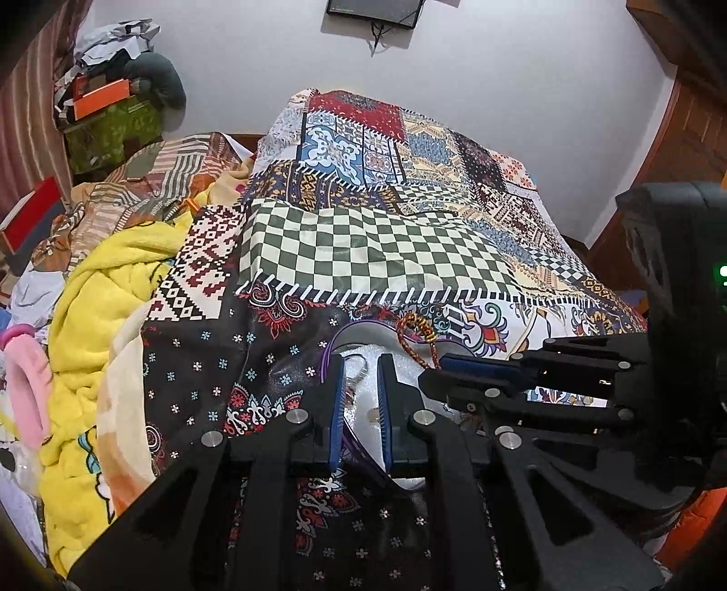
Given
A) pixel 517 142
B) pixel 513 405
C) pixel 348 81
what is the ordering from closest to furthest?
pixel 513 405 < pixel 348 81 < pixel 517 142

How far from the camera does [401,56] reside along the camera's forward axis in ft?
3.156

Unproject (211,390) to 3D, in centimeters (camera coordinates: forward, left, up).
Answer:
(14.8, 9.6, -6.1)

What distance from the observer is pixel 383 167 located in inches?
20.42

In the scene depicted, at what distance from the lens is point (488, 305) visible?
21.5 centimetres

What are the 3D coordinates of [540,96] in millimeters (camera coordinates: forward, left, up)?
(1028, -983, 1098)

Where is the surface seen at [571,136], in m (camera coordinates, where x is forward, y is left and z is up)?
(1.183, -1.298, 0.983)

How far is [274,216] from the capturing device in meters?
0.232

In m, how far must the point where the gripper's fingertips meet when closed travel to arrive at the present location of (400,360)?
0.046

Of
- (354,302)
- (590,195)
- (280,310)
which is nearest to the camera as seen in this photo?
(280,310)

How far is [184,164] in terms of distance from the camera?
64.5cm

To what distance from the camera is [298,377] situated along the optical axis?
162 mm

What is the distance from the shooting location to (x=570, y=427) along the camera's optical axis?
0.071 metres

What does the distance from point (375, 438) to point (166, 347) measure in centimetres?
14.8

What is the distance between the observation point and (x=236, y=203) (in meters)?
0.375

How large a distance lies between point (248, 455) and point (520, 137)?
5.865ft

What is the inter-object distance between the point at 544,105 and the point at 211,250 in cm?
176.6

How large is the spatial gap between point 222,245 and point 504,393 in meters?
0.245

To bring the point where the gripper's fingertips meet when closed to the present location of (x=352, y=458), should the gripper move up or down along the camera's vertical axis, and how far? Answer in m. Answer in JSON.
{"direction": "down", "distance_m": 0.047}

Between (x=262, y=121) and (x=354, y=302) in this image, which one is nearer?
(x=354, y=302)

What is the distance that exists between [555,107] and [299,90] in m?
1.424

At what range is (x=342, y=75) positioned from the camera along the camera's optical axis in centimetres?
103.6

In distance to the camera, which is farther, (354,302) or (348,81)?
(348,81)

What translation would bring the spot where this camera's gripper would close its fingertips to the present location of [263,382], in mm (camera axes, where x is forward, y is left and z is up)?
(20, 59, -18)

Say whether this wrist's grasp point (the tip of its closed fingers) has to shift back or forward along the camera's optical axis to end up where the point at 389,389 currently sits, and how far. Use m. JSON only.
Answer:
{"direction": "back", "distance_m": 0.033}

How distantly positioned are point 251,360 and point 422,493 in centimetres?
12.8
